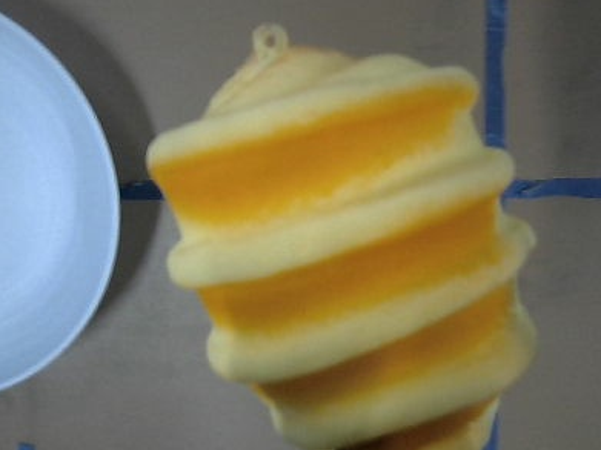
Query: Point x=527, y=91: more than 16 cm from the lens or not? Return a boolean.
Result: True
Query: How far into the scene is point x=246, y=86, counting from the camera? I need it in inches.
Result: Estimated at 4.8 in.
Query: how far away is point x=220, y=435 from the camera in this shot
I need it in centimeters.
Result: The depth is 38.5 cm.
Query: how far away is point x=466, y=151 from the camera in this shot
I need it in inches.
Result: Looks like 4.9 in.
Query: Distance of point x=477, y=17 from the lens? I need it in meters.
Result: I'd estimate 0.331 m.
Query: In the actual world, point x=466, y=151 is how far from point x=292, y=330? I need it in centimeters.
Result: Just about 4.3 cm.
